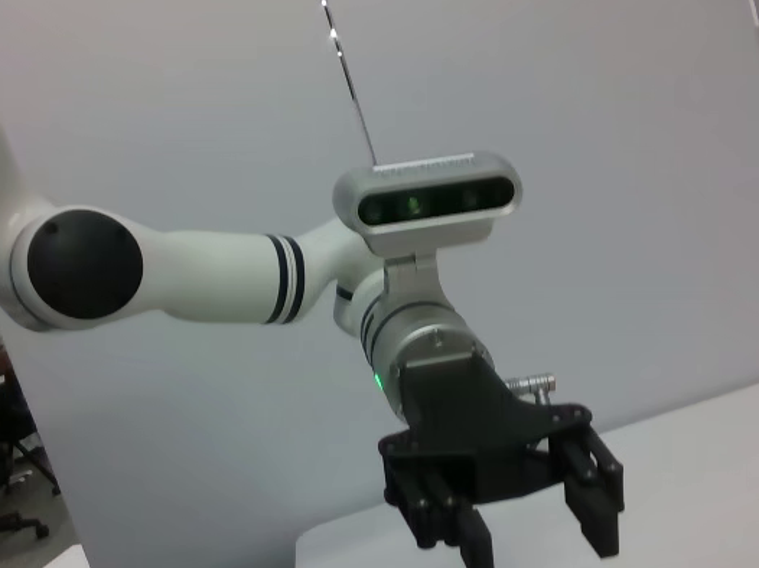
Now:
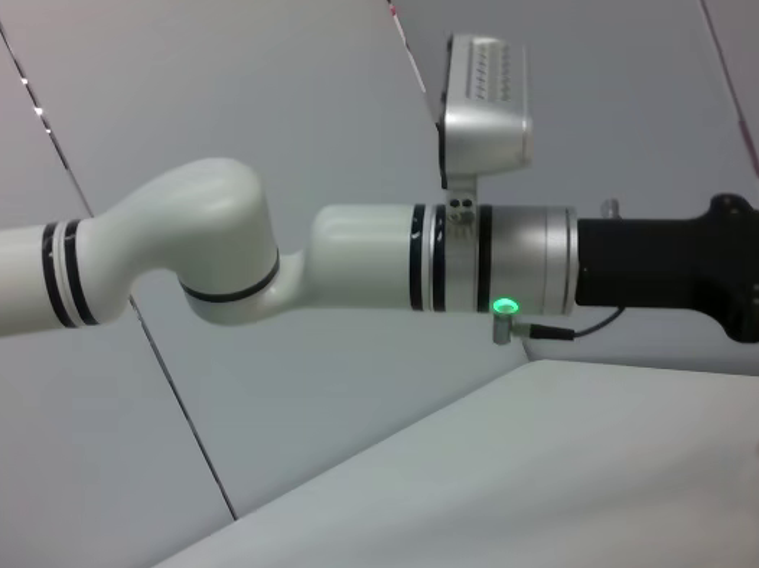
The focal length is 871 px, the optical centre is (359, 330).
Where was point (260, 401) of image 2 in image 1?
[521, 358]
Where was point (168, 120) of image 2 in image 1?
[467, 47]
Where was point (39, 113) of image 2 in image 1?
[340, 33]
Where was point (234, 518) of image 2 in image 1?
hidden
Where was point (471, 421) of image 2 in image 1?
out of view
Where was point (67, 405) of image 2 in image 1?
[328, 333]
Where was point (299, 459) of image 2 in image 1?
hidden
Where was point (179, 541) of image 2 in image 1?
hidden
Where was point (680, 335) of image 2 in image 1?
out of view
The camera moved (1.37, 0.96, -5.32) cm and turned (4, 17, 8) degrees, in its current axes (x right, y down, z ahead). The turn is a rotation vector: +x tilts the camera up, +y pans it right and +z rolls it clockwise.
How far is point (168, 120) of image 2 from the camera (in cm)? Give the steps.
In image 1: (467, 47)
Lens distortion: small
With the camera's turn undone = (467, 47) rotated by (-4, -17, -8) degrees = (171, 116)
Disparity in y = 116 - 120 = -4 px, too small to triangulate
Depth by eye ≈ 89.6 cm
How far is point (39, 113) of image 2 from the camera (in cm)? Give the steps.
In image 1: (340, 33)
Lens distortion: small
With the camera's turn undone = (340, 33) rotated by (-4, -17, -8) degrees = (36, 109)
Disparity in y = 109 - 113 = -4 px, too small to triangulate
Depth by eye ≈ 85.4 cm
